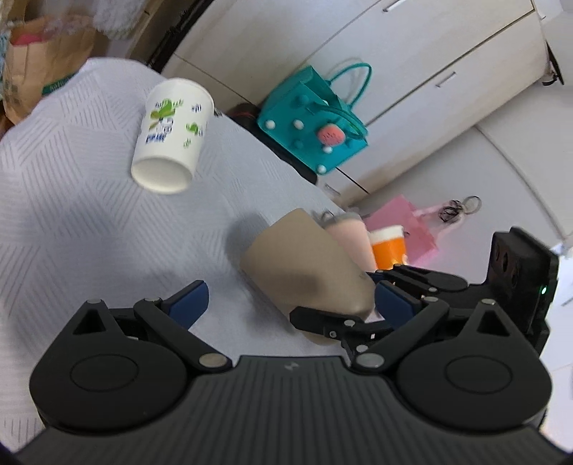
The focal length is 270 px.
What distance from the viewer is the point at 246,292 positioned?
229mm

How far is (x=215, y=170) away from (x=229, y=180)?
1.9 cm

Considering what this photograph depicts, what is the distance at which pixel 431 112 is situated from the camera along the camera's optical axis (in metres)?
0.885

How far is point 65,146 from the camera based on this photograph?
150 millimetres

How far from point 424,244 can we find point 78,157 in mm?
950

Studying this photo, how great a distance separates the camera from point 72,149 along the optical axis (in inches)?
6.11

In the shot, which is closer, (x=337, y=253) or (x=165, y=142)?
(x=165, y=142)

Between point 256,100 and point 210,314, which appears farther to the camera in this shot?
point 256,100

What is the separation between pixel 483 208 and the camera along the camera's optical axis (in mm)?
795

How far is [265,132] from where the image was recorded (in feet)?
2.430

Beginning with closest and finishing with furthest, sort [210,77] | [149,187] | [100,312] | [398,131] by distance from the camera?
[100,312] < [149,187] < [210,77] < [398,131]

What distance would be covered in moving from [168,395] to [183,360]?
0.016 meters

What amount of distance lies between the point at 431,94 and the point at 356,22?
0.408 m

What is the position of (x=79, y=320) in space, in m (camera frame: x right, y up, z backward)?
(-0.072, -0.035, -0.066)

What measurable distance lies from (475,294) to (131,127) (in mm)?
343

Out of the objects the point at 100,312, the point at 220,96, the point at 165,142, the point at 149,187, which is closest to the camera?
the point at 100,312

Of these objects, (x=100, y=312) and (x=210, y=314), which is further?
(x=210, y=314)

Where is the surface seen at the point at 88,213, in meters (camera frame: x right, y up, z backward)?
(-0.144, 0.005, -0.151)

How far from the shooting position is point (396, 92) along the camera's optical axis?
32.39 inches

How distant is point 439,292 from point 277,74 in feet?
2.600

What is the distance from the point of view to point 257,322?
0.727ft

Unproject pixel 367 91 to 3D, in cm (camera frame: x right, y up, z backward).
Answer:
(27.1, 44.6, -82.2)

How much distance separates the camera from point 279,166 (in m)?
0.377
